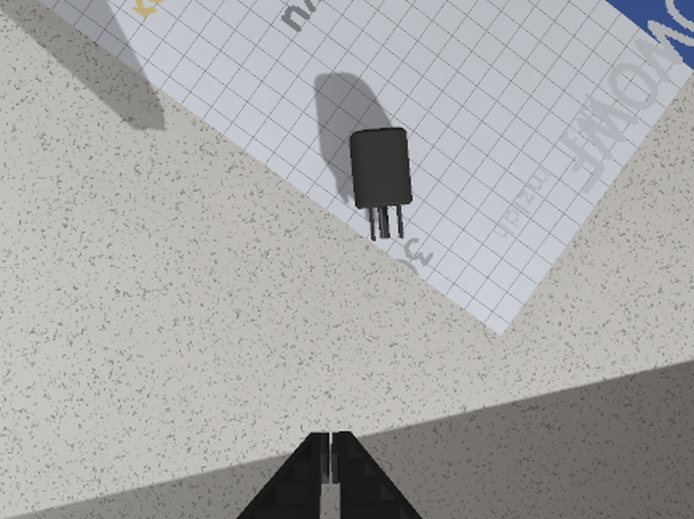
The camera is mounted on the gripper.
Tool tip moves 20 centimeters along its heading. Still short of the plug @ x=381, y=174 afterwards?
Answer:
Nope
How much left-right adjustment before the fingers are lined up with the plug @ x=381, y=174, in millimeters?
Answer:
21 millimeters to the right, more or less.
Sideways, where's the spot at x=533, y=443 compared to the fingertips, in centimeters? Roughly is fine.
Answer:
Something like 10 centimeters to the right.
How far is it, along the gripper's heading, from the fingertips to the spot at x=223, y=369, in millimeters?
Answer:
Approximately 107 millimeters.
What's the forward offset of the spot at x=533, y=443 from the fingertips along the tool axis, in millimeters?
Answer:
Roughly 108 millimeters ahead of the tips.
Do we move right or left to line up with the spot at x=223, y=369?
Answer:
Left, no doubt.
